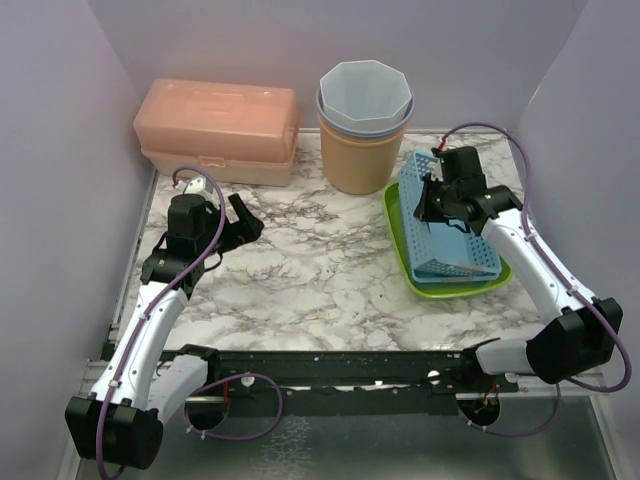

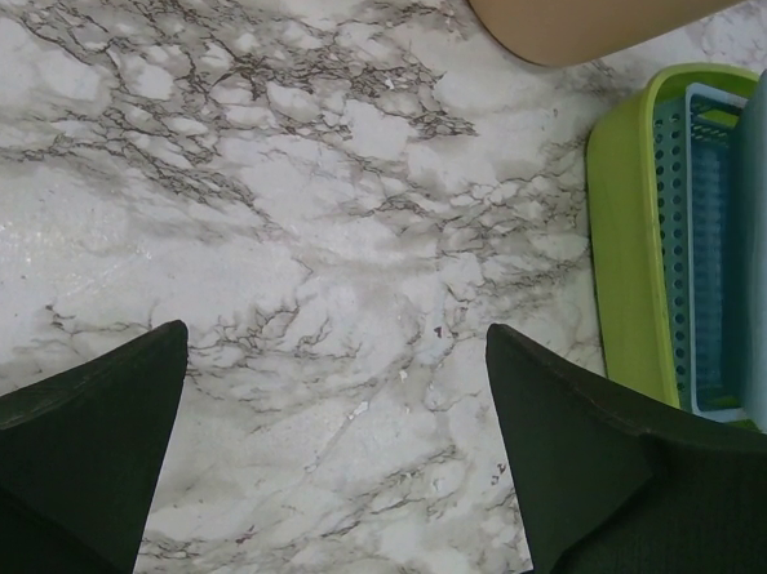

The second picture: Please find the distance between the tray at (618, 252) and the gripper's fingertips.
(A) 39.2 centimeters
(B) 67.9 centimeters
(A)
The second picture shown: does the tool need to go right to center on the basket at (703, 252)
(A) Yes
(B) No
(A)
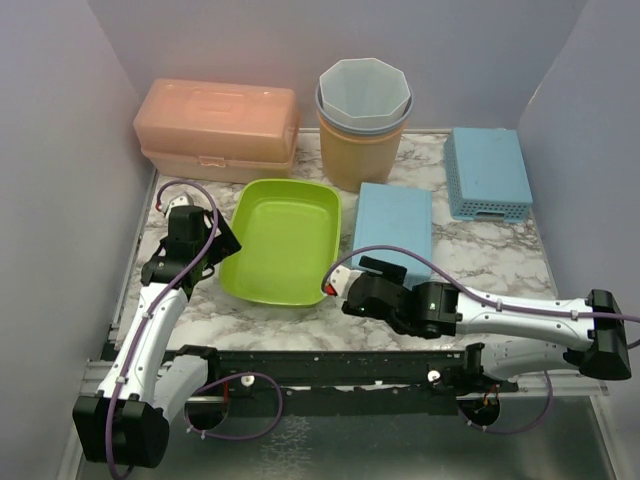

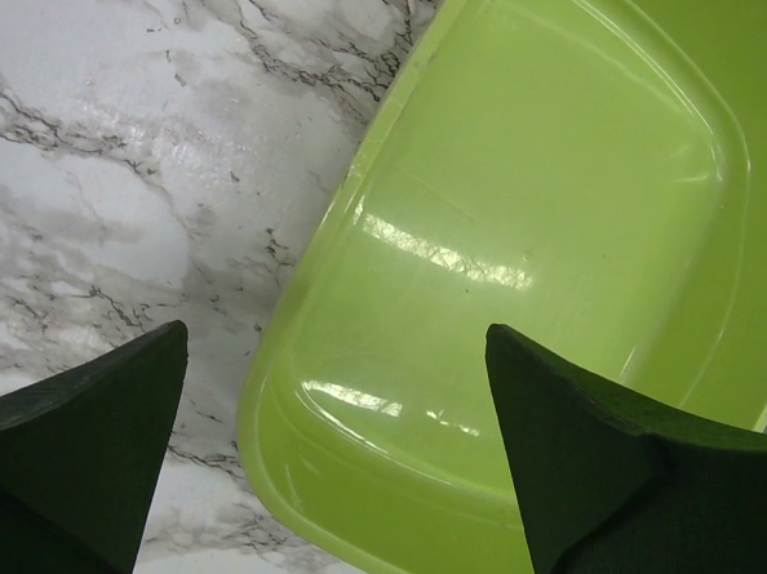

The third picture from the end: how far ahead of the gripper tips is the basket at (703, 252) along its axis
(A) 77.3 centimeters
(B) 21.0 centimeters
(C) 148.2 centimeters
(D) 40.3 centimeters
(B)
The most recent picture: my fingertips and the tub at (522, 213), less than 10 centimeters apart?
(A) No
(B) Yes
(A)
